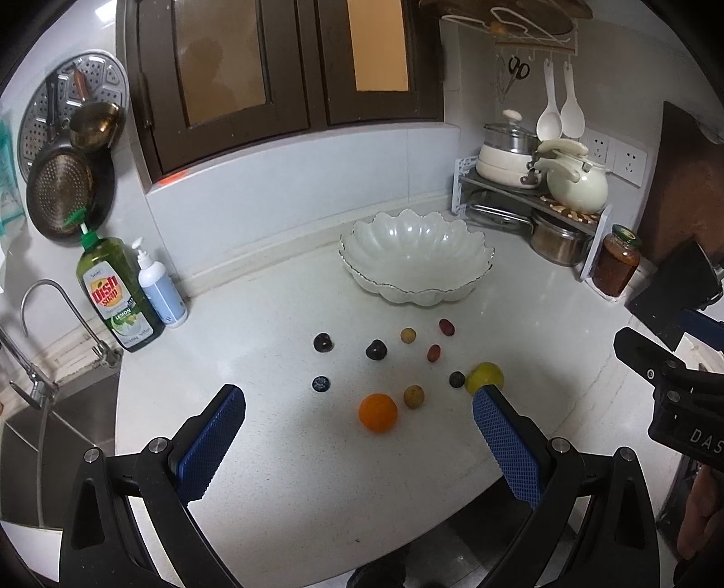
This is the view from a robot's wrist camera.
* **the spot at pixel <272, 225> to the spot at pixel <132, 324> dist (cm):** 35.4
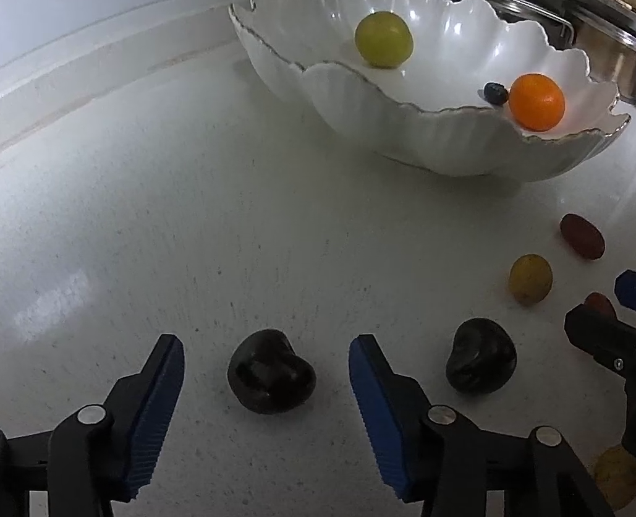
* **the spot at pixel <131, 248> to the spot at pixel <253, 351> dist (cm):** 9.0
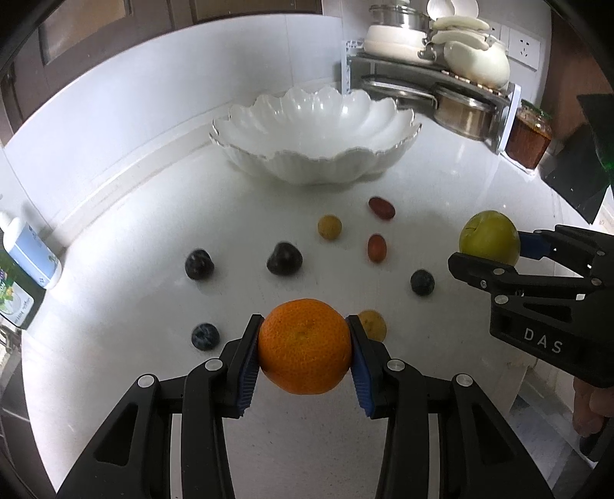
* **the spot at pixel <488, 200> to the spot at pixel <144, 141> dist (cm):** 55.1
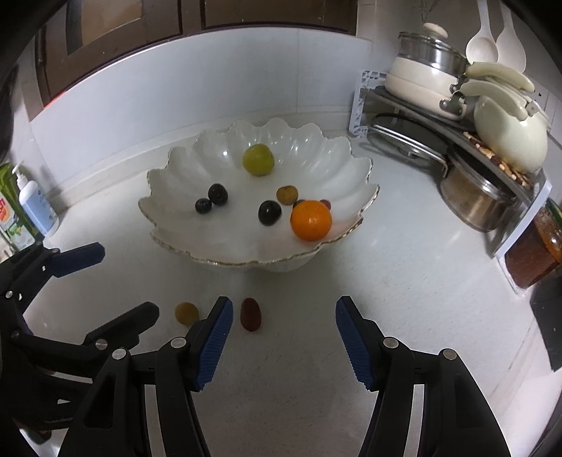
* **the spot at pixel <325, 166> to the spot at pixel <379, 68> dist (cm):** 35.4
